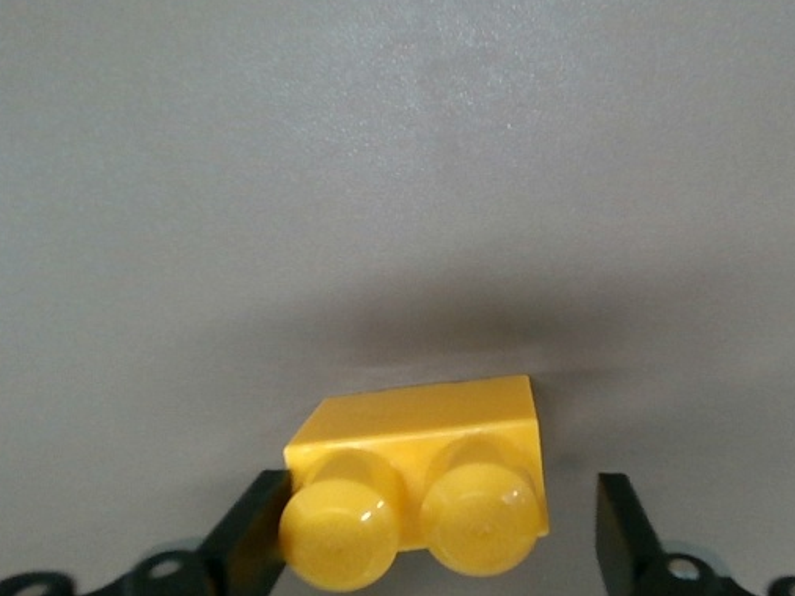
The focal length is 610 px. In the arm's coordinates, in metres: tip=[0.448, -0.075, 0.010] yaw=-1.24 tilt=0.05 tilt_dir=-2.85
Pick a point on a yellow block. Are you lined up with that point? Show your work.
Yellow block: at (432, 467)
Where the gripper would land: (445, 493)
Offset right in the image ≈ -0.002 m
Offset up in the image ≈ 0.016 m
Image right, in the arm's axes = (cos(yaw), sin(yaw)) = (cos(-1.24), sin(-1.24)) = (0.325, -0.946)
Image up, in the arm's axes = (-sin(yaw), cos(yaw)) = (0.946, 0.325)
Move = offset right × image right + offset up × image up = -0.002 × (0.325, -0.946) + 0.016 × (0.946, 0.325) = (0.014, 0.007) m
Target = tip + move = (0.448, -0.075) + (0.014, 0.007) = (0.462, -0.068) m
Length of the move = √(0.014² + 0.007²) = 0.016 m
Lined up (within 0.02 m)? 0.016 < 0.02, so yes
